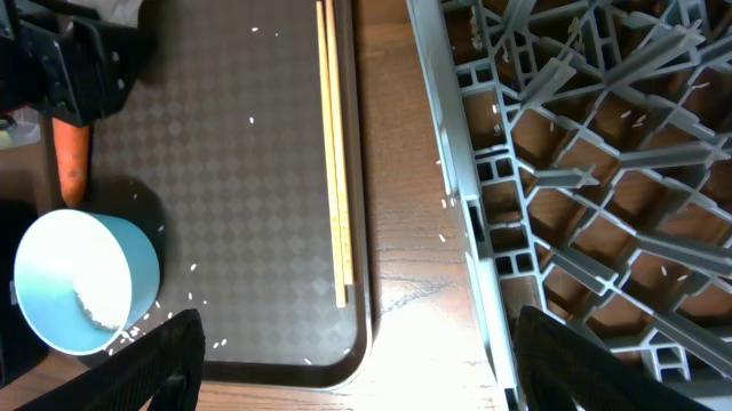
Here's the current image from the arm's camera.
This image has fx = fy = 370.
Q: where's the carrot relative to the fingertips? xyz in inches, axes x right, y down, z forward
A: (-10.2, -3.7, 9.1)
